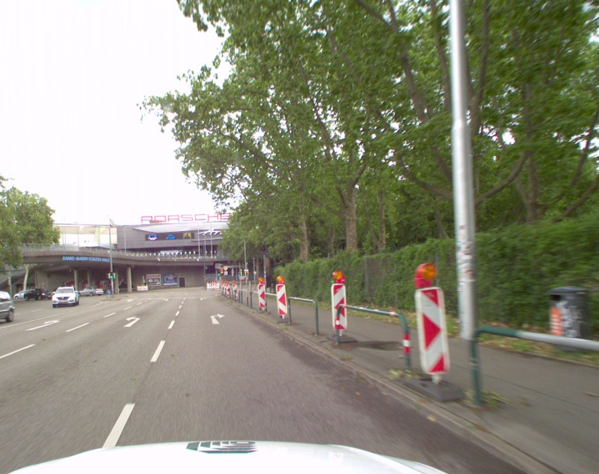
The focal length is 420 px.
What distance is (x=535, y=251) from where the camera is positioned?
9.44m

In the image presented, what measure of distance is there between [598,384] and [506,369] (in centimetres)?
108

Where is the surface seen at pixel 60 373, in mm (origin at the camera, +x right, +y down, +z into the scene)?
(-4107, 2294, 6409)

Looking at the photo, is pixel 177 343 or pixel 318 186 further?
pixel 318 186

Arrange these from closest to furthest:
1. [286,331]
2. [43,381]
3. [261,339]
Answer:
[43,381], [261,339], [286,331]

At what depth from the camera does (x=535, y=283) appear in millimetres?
9454

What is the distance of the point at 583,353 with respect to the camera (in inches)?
287

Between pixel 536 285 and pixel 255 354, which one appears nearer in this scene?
pixel 255 354

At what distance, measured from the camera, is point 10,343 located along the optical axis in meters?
9.71

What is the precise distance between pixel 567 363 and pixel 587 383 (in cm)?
123

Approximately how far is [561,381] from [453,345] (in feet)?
8.82

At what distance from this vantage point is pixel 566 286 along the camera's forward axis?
7.50 metres

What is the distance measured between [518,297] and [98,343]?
9.66 m

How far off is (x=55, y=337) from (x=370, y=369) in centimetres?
950

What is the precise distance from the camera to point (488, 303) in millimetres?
10766

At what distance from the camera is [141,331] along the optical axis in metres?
12.7

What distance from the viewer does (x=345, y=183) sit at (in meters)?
20.0

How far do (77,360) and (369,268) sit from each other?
1262 cm

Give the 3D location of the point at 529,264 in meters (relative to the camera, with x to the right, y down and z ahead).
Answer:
(4.52, 0.61, 9.72)

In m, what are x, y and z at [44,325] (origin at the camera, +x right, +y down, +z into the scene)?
(-10.38, 3.47, 15.24)

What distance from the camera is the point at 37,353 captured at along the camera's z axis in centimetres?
841

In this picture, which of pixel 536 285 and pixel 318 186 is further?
pixel 318 186

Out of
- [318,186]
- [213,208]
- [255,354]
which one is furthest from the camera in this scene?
[213,208]
